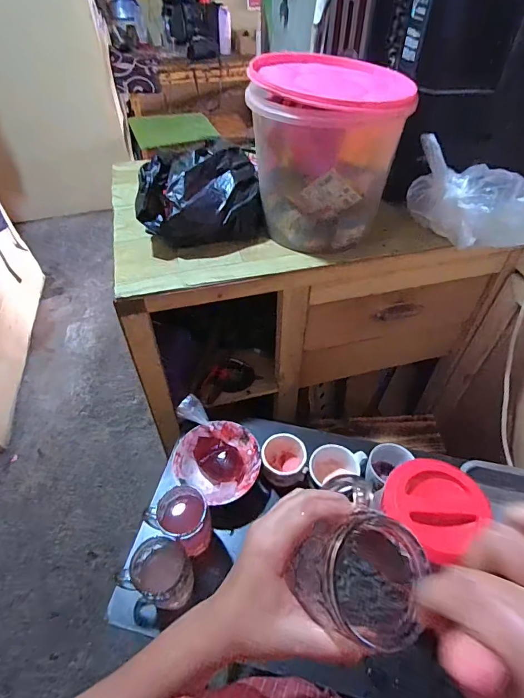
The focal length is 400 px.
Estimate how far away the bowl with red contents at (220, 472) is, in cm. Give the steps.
Opposite edges: (172, 463), (261, 463)
Real size ≈ 16.0 cm
Size in the image = 261 - 172 = 89 px
Depth = focal length * real size / size in the image = 400 * 16.0 / 89 = 71.9 cm
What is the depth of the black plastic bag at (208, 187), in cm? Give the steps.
Opposite edges: (135, 200), (261, 201)
Real size ≈ 22.5 cm
Size in the image = sqrt((261 - 135)^2 + (201 - 200)^2) = 126 px
Depth = focal length * real size / size in the image = 400 * 22.5 / 126 = 71.4 cm
